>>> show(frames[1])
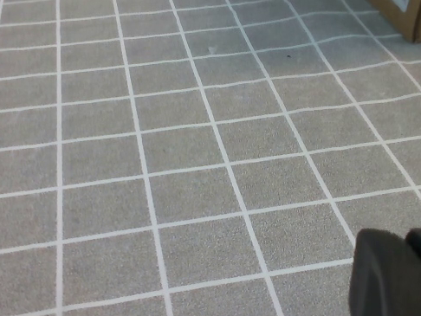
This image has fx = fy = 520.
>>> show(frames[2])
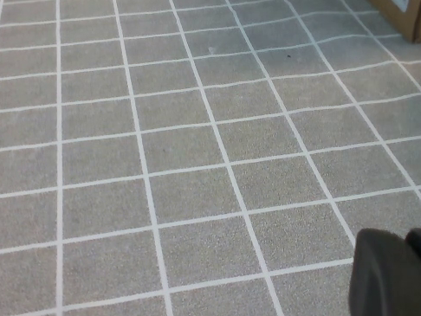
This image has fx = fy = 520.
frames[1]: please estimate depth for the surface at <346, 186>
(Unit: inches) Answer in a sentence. The surface at <346, 186> has a depth from the camera of 11.7 inches.
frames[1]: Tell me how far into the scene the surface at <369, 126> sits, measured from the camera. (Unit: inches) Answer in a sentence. The z-distance from the camera to the surface at <369, 126> is 13.3 inches.
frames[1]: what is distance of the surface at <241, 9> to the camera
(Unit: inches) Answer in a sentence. The depth of the surface at <241, 9> is 17.8 inches.
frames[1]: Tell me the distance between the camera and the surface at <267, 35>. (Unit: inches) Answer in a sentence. The surface at <267, 35> lies at roughly 16.5 inches from the camera.
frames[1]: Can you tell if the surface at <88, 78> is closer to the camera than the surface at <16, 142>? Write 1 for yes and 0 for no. 0
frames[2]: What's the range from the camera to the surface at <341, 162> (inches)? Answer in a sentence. The estimated depth of the surface at <341, 162> from the camera is 12.3 inches.
